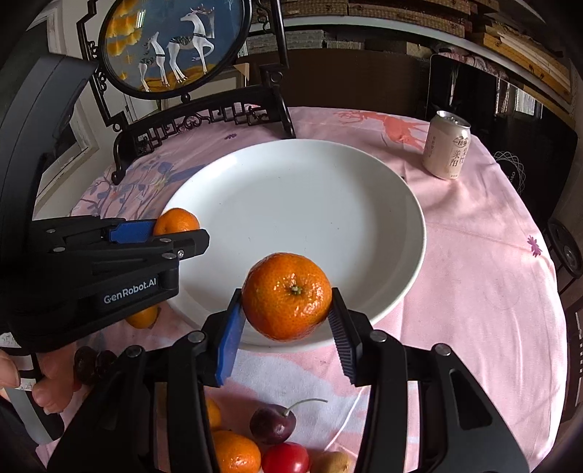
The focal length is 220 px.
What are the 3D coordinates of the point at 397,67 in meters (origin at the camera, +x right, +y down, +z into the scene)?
(0.450, -0.708, 0.647)

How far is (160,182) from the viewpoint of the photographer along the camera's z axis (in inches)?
12.24

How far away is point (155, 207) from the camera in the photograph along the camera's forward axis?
266mm

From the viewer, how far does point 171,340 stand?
6.12 inches

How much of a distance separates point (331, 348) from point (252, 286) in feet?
0.275

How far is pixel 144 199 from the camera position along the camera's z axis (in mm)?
292

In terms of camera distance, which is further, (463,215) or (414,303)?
(463,215)

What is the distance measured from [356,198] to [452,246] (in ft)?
0.380

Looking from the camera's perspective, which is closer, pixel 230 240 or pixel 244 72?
pixel 230 240

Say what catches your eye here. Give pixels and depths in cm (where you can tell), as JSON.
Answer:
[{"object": "brownish fruit", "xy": [333, 463]}, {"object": "pale drink can", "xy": [446, 146], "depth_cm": 22.2}, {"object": "red fruit", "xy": [285, 459]}, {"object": "dark cherry", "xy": [272, 424], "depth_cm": 9.3}]

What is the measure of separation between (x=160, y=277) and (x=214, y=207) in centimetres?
17.5

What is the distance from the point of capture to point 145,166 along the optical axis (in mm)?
368

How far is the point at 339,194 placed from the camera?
240mm

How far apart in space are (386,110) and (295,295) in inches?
40.14

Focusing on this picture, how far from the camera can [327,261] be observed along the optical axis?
18.8 cm

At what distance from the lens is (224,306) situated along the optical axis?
0.548 feet

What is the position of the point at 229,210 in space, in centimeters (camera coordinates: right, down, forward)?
(-6.6, -3.1, 24.2)

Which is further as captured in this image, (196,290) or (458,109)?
(458,109)
